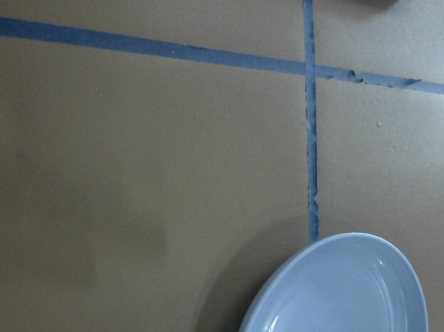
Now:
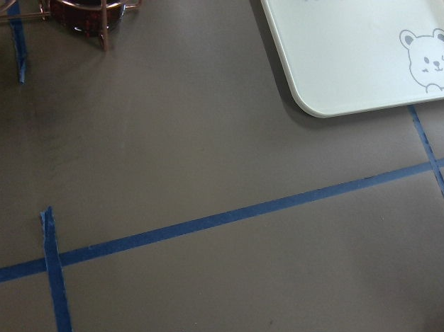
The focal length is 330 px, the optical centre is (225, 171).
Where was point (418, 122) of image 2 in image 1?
[309, 3]
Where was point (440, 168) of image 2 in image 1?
[317, 78]
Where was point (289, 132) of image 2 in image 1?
out of view
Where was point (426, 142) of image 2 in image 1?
[310, 36]
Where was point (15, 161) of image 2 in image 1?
out of view
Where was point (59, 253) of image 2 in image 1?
out of view
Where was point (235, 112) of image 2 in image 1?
out of view
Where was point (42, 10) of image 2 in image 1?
out of view
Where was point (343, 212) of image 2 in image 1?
[125, 80]
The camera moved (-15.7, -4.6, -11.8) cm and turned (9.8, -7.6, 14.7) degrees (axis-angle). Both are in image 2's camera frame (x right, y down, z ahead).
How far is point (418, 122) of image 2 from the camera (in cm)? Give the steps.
Match in image 1: (309, 3)
Lens distortion: small
With the camera's turn undone = (309, 3) rotated by (-9.8, 7.6, -14.7) degrees = (312, 44)
Disparity in x = 312 - 418 = -106 px
Pixels from centre = 312 - 225 = 87 px
Depth = (focal length * move right - pixels from centre * move ahead) / disparity = (330 * (-15.7) - 87 * (-11.8)) / (-106) = (-5181 - (-1026.6)) / (-106) = -4154.4 / (-106) = 39.2 cm
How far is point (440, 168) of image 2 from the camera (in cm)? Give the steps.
Match in image 1: (317, 78)
Lens distortion: small
With the camera's turn undone = (317, 78) rotated by (-9.8, 7.6, -14.7) degrees = (341, 108)
Disparity in x = 341 - 440 = -99 px
Pixels from centre = 341 - 225 = 116 px
Depth = (focal length * move right - pixels from centre * move ahead) / disparity = (330 * (-15.7) - 116 * (-11.8)) / (-99) = (-5181 - (-1368.8)) / (-99) = -3812.2 / (-99) = 38.5 cm
